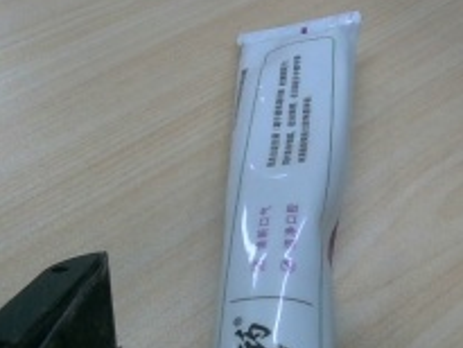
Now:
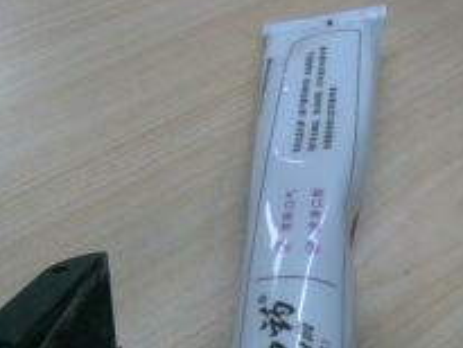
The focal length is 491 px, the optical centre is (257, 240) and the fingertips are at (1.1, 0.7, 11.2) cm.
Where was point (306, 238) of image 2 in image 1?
[281, 256]
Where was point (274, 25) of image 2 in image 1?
[249, 35]
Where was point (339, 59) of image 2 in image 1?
[314, 68]
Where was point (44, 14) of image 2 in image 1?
[19, 32]
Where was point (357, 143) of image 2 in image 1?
[333, 155]
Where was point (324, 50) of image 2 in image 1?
[298, 60]
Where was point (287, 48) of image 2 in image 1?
[262, 58]
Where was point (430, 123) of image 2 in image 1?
[408, 128]
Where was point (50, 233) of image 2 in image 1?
[27, 257]
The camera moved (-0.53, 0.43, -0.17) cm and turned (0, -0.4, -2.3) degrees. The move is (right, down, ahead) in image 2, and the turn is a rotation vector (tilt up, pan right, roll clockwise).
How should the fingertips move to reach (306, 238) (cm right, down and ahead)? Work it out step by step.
In image 1: (281, 256)
Lens distortion: small
Without the rotation = (281, 256) rotated by (0, 0.4, 2.3) degrees = (284, 257)
Parallax in x = 284 - 306 = -22 px
Pixels from centre = 284 - 257 = 27 px
Depth = (focal length * move right - pixels from centre * move ahead) / parallax = (491 * (-0.53) - 27 * (-0.17)) / (-22) = (-260.23 - (-4.59)) / (-22) = -255.64 / (-22) = 11.6 cm
Right of the camera = (x - centre x) * depth / focal length = (306 - 257) * 11.6 / 491 = 1.2 cm
Down from the camera = (y - centre y) * depth / focal length = (238 - 240) * 11.6 / 491 = 0.0 cm
From the fingertips = (right, down, depth) - fingertips = (1.2, 0.0, 11.6) - (1.1, 0.7, 11.2) = (0.1, -0.7, 0.4) cm
Between the fingers? maybe
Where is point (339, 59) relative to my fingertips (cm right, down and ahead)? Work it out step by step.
In image 1: (314, 68)
Lens distortion: small
Without the rotation = (314, 68) rotated by (0, 0.4, 2.3) degrees = (324, 70)
Parallax in x = 324 - 339 = -15 px
Pixels from centre = 324 - 257 = 67 px
Depth = (focal length * move right - pixels from centre * move ahead) / parallax = (491 * (-0.53) - 67 * (-0.17)) / (-15) = (-260.23 - (-11.39)) / (-15) = -248.84 / (-15) = 16.6 cm
Right of the camera = (x - centre x) * depth / focal length = (339 - 257) * 16.6 / 491 = 2.8 cm
Down from the camera = (y - centre y) * depth / focal length = (59 - 240) * 16.6 / 491 = -6.1 cm
From the fingertips = (right, down, depth) - fingertips = (2.8, -6.1, 16.6) - (1.1, 0.7, 11.2) = (1.7, -6.8, 5.4) cm
Between the fingers? no
